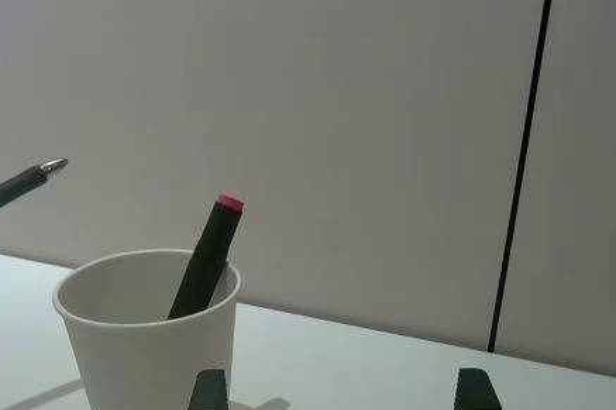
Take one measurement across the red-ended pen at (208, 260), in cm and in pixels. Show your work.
Real size ~ 1.7 cm
Opposite edges: (191, 254), (223, 267)
Size in pixels = sqrt((223 - 191)**2 + (267 - 254)**2) = 35 px
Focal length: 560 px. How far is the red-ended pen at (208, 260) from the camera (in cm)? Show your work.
Depth = focal length * real size / size in pixels = 560 * 1.7 / 35 = 27.2 cm
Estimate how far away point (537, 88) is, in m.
0.358
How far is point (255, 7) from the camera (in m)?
0.400
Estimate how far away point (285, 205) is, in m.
0.455
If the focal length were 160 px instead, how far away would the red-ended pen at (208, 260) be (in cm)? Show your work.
Depth = focal length * real size / size in pixels = 160 * 1.7 / 35 = 7.8 cm
